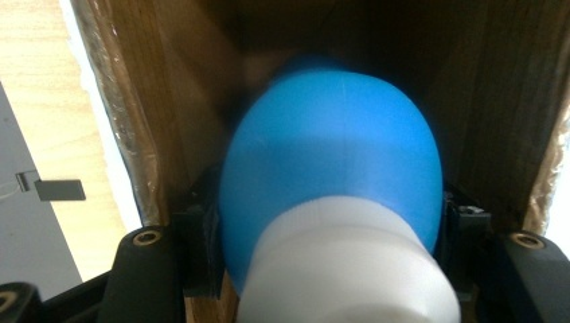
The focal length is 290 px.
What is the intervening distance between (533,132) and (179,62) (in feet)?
0.328

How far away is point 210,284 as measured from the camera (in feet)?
0.251

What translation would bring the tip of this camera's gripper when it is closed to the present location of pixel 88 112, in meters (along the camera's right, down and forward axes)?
(-0.171, -0.047, 0.125)

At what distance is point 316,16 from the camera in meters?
0.204

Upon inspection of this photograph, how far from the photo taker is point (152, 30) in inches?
3.00

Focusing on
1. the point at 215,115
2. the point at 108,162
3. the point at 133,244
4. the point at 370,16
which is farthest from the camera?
the point at 108,162

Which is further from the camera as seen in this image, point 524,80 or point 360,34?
point 360,34

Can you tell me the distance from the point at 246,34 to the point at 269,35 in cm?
1.7

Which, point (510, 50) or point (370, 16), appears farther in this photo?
point (370, 16)

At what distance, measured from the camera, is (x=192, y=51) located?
0.107 m

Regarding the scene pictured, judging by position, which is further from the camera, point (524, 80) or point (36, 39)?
point (36, 39)

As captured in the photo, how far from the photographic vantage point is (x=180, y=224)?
0.234 ft

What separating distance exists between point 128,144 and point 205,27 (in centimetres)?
7.8

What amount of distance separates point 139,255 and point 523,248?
8.4 cm

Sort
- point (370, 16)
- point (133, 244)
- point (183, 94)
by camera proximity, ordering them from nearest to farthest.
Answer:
point (133, 244), point (183, 94), point (370, 16)

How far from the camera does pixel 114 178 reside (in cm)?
25.5

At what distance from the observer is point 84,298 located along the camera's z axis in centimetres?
6.4

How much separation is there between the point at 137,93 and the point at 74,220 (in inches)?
10.89

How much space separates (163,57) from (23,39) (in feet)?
0.730

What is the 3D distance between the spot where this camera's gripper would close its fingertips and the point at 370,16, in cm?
14.9

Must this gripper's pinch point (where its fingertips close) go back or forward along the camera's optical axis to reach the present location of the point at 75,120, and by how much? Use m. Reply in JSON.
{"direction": "forward", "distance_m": 0.128}

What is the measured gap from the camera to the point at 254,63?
0.215 meters

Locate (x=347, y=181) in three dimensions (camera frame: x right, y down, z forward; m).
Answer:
(0.015, 0.005, 0.069)

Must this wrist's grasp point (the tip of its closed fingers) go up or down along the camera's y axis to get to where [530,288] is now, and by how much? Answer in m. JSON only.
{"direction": "down", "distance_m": 0.017}

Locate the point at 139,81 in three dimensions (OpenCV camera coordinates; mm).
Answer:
(-34, -19, 67)

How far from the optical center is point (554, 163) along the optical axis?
0.066 meters

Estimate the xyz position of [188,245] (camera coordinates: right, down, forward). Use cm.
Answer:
(-2.4, 2.1, 7.3)
